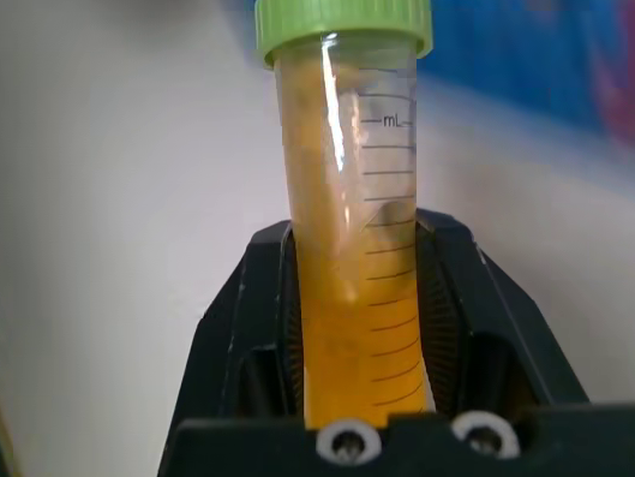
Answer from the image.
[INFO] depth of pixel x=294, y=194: 9.3 cm
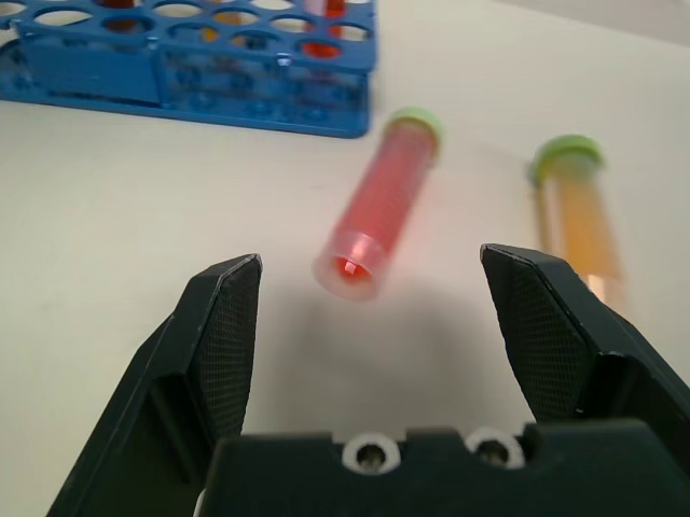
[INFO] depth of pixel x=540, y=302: 7.4 cm
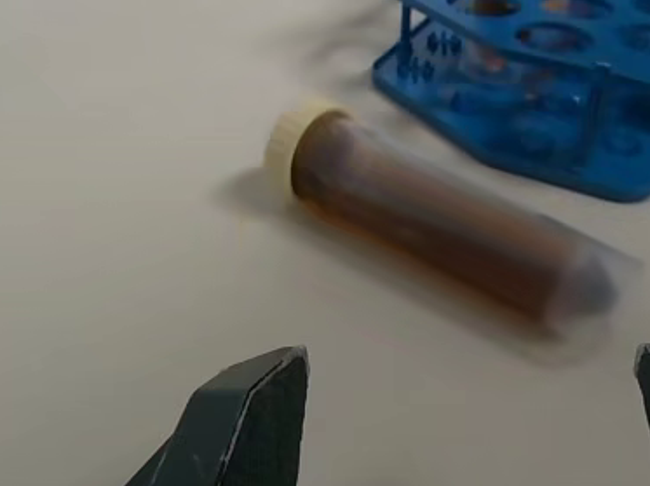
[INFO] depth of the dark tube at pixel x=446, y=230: 19.4 cm
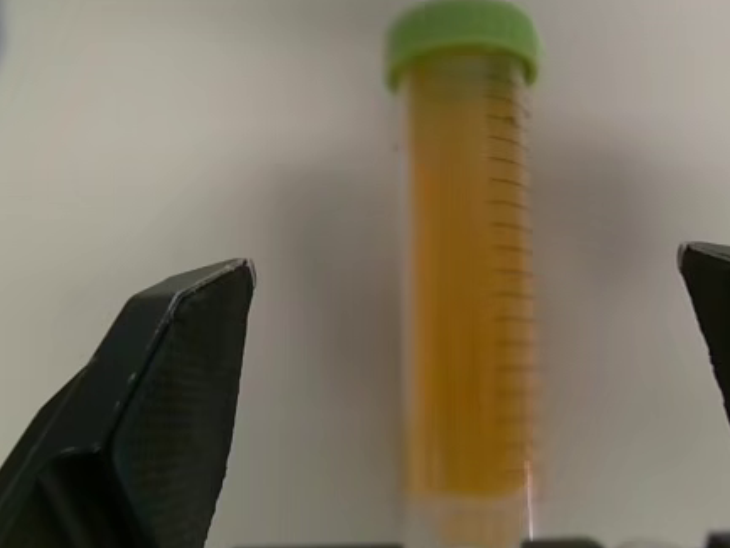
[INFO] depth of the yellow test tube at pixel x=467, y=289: 11.9 cm
